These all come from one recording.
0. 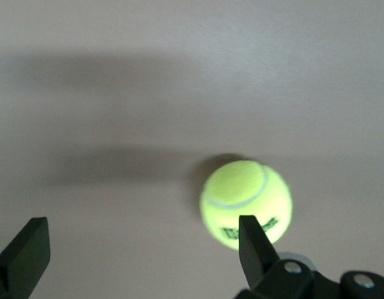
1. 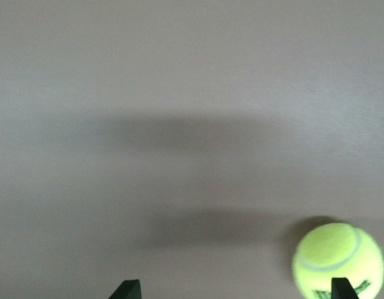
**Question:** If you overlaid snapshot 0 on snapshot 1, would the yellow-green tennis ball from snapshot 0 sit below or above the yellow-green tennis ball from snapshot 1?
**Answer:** Above

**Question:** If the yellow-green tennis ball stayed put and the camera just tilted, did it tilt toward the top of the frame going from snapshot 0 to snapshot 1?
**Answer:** Yes

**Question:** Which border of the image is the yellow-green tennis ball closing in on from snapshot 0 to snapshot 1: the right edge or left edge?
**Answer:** Right edge

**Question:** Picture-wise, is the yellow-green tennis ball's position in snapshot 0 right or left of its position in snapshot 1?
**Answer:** Left

